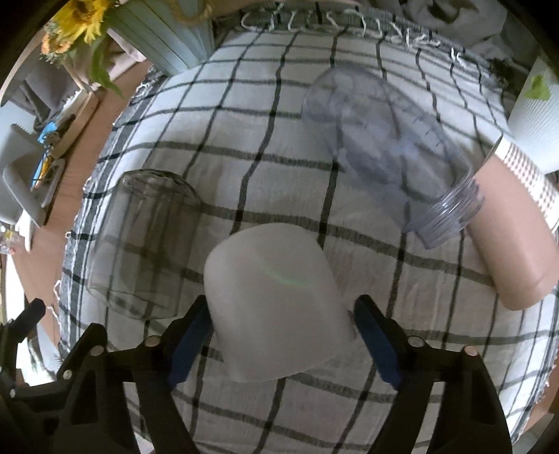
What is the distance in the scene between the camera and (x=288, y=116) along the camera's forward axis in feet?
0.557

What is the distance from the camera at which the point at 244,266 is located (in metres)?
0.091

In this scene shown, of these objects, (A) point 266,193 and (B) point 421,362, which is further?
(A) point 266,193

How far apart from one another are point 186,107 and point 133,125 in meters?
0.086

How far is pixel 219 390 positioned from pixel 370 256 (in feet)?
0.482

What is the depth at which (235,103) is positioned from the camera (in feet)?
0.597

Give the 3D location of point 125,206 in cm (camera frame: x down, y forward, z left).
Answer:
(-2.2, 11.2, 10.2)

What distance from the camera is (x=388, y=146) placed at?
9.5cm

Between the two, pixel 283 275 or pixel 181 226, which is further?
pixel 181 226

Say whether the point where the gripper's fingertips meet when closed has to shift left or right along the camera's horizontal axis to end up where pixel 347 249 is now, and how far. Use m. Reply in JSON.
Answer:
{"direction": "right", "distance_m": 0.043}

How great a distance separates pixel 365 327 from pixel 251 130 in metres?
0.172

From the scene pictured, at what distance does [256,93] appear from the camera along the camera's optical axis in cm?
18.3

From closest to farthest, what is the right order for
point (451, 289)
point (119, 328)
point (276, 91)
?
1. point (451, 289)
2. point (119, 328)
3. point (276, 91)

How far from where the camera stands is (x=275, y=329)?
0.269 ft

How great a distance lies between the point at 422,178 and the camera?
0.089 meters

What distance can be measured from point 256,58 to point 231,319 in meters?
0.290

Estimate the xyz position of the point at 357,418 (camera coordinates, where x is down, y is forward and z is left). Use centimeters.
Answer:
(13.1, 11.0, -5.5)

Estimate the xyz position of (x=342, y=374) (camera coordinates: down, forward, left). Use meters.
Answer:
(0.091, 0.121, -0.041)

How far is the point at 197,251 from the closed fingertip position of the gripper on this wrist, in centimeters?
7.3

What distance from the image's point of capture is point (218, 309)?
92mm

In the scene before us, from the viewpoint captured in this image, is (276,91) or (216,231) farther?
(276,91)

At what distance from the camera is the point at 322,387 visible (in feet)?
0.394

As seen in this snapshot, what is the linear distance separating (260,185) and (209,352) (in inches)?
5.11

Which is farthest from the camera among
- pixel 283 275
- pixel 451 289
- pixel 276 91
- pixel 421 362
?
pixel 276 91

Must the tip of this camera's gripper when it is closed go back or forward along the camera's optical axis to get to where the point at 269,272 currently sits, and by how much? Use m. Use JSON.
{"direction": "back", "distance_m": 0.040}

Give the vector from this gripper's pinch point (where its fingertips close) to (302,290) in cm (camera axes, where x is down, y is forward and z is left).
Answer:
(-1.6, -4.2, -0.7)

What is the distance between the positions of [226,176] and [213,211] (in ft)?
0.100
